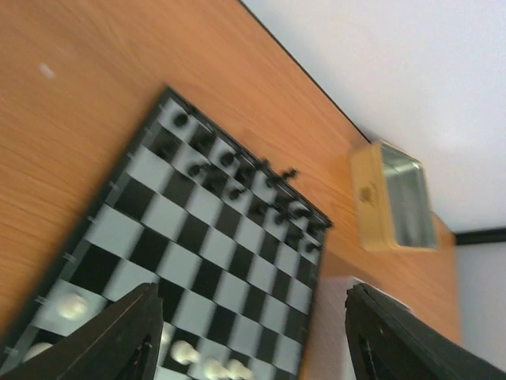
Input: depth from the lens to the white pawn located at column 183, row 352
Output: That's 25.5 cm.
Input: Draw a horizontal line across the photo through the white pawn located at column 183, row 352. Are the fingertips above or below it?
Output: In the photo, the fingertips are above the white pawn located at column 183, row 352.
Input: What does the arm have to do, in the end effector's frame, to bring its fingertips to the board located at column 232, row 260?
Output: Go 2.2 cm to the left, 12.6 cm down and 18.5 cm forward.
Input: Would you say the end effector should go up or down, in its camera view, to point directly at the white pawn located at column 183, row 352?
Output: Should be down.
